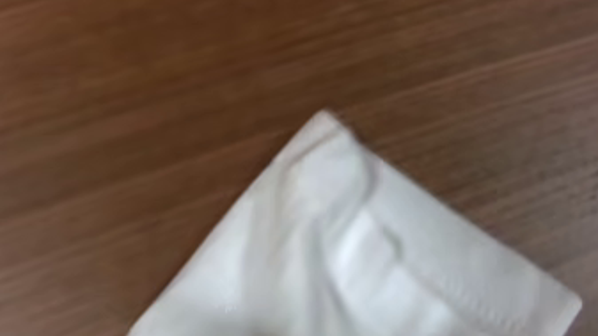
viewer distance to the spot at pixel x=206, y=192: 17.3 centimeters
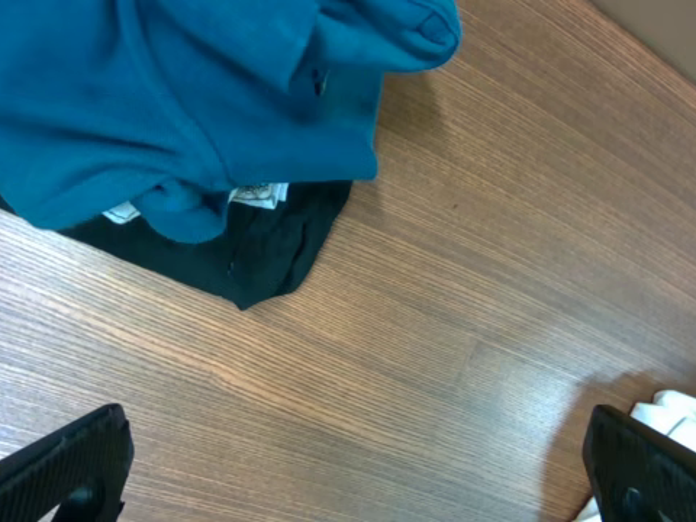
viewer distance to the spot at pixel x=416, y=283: 33.5 centimeters
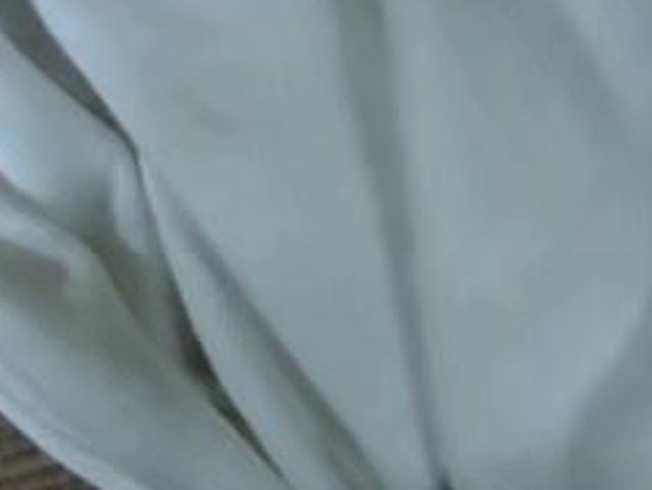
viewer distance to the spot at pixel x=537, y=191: 10.3 centimeters
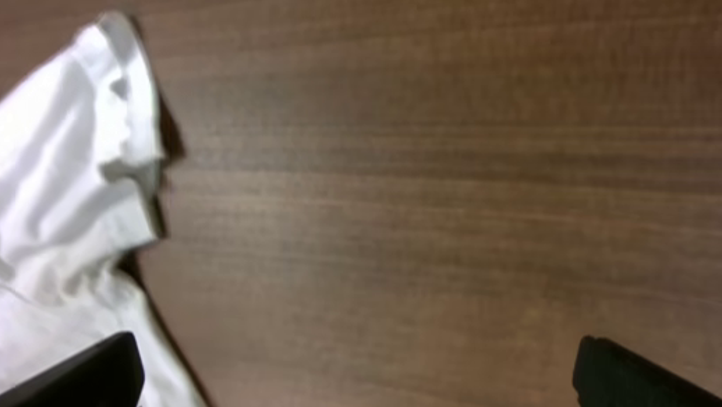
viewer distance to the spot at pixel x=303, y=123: 22.9 centimeters
